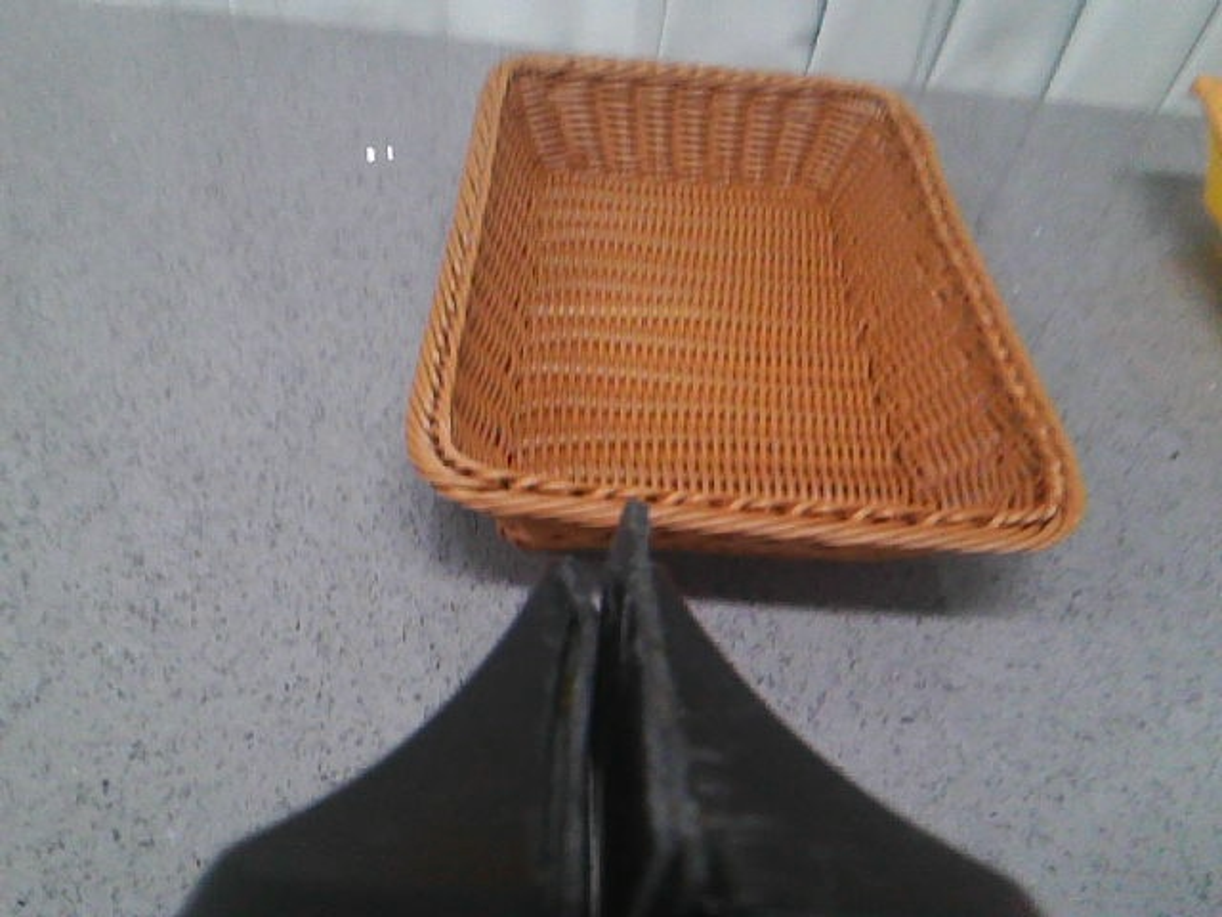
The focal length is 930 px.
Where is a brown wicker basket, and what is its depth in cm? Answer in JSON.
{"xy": [718, 310], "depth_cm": 47.3}
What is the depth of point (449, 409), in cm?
32.9
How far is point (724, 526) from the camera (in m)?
0.309
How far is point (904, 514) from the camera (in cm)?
31.8
